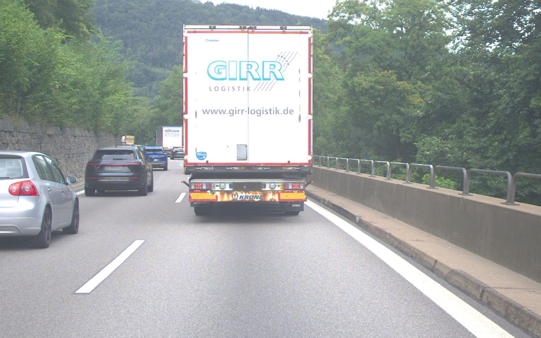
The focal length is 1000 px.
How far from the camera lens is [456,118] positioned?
129 ft

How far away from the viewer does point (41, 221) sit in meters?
14.0

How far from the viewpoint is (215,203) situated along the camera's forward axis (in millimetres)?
19228

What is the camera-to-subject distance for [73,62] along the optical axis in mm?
40355

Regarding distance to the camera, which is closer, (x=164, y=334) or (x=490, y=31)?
(x=164, y=334)

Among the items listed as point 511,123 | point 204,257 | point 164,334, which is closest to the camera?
point 164,334

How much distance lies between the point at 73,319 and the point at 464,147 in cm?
2853

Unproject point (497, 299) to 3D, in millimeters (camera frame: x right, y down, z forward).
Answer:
(2184, 1251, 9657)

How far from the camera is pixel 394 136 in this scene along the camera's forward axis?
62.0m

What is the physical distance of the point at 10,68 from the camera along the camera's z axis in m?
29.0

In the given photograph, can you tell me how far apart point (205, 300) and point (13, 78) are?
70.7 feet

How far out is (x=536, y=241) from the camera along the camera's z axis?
35.3 feet

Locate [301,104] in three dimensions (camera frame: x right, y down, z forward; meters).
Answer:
(0.59, -1.22, 19.18)

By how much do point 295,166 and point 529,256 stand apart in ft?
28.2

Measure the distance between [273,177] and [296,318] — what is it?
45.4 feet

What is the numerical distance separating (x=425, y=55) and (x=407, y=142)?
5.00 m

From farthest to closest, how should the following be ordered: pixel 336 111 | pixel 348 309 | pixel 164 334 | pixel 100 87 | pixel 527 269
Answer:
pixel 336 111 > pixel 100 87 > pixel 527 269 > pixel 348 309 > pixel 164 334

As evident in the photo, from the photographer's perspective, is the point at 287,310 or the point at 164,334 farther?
the point at 287,310

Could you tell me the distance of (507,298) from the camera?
9271 mm

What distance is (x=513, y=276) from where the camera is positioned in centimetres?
1106

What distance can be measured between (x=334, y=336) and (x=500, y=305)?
197cm

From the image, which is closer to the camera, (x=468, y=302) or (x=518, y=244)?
(x=468, y=302)

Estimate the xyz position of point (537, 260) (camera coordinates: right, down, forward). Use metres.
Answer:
(2.82, 0.95, 10.59)
